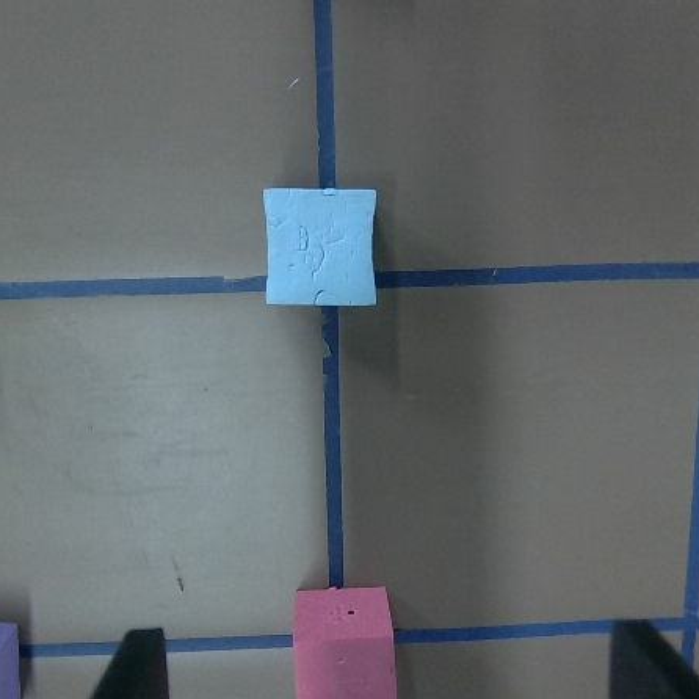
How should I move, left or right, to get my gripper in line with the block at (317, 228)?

Left

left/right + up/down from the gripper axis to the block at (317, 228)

0.019 m to the left, 0.110 m up

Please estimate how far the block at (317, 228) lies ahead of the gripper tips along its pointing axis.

Approximately 0.227 m

